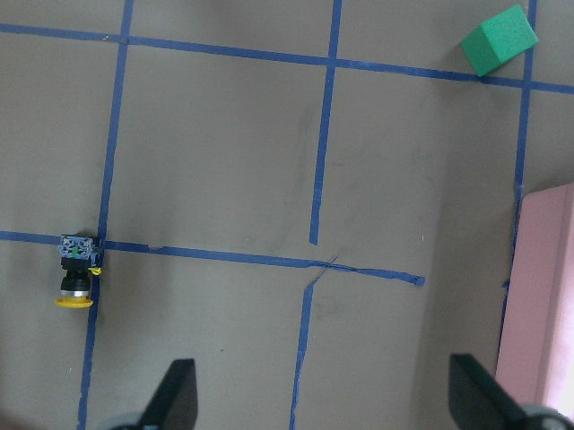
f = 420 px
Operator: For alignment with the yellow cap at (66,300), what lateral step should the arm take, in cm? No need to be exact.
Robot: 25 left
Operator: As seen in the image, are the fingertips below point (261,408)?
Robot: No.
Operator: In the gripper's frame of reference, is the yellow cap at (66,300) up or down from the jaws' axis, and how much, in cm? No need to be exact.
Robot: 7 down
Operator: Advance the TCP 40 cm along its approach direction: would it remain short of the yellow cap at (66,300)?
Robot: No.
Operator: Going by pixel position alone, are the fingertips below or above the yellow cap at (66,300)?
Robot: Below.
